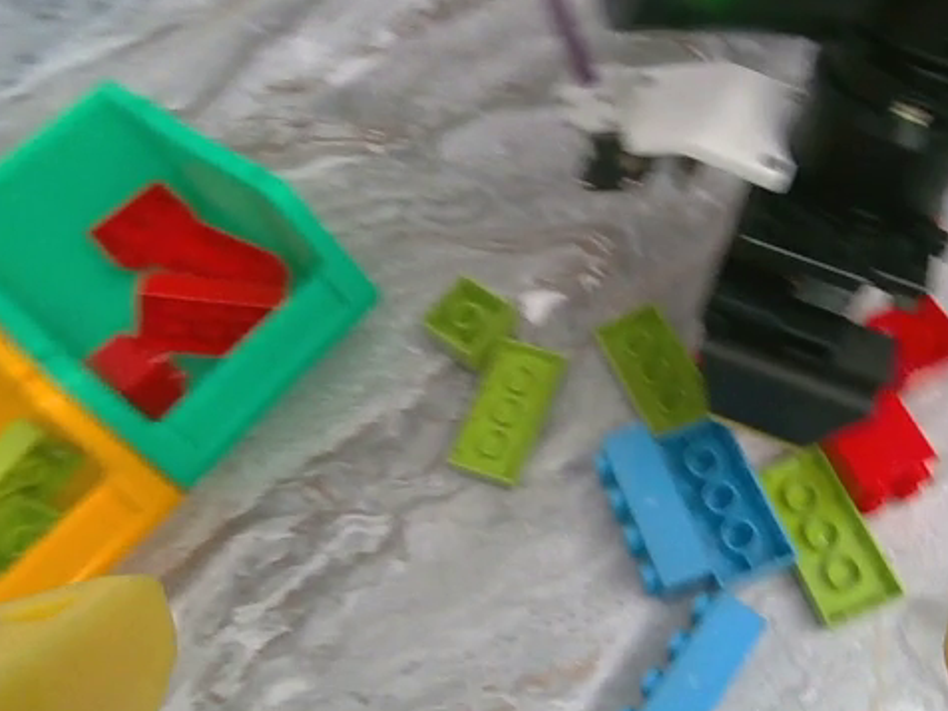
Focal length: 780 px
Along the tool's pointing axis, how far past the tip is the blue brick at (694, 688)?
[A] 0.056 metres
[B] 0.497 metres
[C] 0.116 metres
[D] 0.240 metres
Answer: [C] 0.116 metres
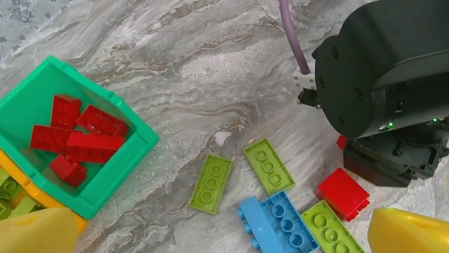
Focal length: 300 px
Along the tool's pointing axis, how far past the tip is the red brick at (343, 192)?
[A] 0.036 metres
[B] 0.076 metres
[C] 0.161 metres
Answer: [C] 0.161 metres
